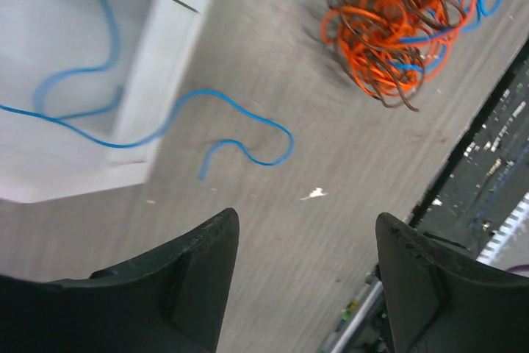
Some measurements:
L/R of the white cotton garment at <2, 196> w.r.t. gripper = can't see any white cotton garment
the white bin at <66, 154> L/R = left
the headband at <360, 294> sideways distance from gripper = headband not visible
